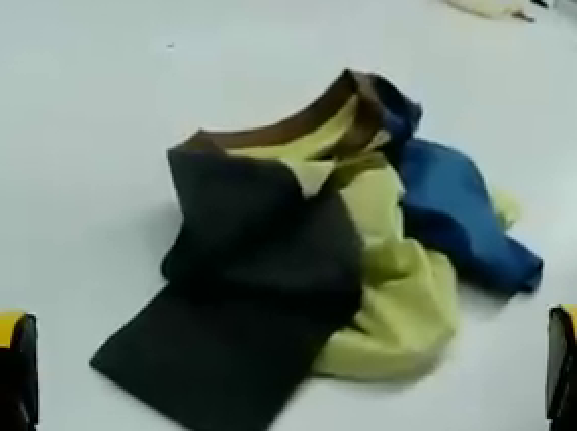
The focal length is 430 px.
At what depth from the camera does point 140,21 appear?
562mm

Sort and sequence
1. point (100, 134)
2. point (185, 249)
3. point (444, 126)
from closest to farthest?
point (185, 249) → point (100, 134) → point (444, 126)

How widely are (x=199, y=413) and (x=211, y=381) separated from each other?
0.02 m

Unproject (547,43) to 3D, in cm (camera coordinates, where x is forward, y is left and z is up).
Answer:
(90.3, -68.0, 41.3)

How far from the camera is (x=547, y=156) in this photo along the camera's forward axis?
16.48 inches

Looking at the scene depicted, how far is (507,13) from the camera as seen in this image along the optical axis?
111.9 centimetres

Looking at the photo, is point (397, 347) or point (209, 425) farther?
point (397, 347)

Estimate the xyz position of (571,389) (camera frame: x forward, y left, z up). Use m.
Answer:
(0.072, -0.058, -0.041)

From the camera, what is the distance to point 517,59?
2.350 feet

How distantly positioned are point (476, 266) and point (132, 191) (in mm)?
236

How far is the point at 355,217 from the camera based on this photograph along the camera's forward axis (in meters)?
0.26

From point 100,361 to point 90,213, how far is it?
0.11 metres

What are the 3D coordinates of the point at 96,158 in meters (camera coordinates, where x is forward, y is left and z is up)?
(0.310, 0.150, 0.039)

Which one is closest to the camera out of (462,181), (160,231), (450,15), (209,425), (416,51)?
(209,425)

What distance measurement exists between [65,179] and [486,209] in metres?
0.31

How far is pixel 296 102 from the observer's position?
0.43 metres

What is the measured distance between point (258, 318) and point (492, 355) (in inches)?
5.40

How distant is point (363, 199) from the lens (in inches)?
10.73

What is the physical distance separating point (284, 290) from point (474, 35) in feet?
2.70

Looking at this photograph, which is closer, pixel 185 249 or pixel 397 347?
pixel 397 347

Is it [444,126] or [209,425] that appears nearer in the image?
[209,425]

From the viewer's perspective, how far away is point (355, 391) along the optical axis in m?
0.20

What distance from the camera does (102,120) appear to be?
0.35 m
